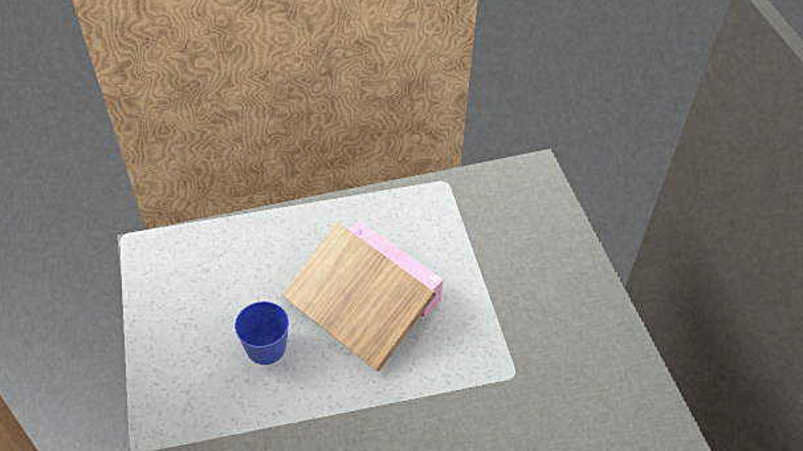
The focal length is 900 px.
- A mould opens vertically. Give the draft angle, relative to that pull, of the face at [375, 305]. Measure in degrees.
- about 64 degrees
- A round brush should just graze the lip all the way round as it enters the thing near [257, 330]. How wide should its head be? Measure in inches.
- about 2.2 inches
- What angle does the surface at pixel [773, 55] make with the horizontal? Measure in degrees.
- about 90 degrees
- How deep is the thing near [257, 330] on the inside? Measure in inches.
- about 1.8 inches
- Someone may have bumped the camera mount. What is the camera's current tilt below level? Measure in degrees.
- about 51 degrees
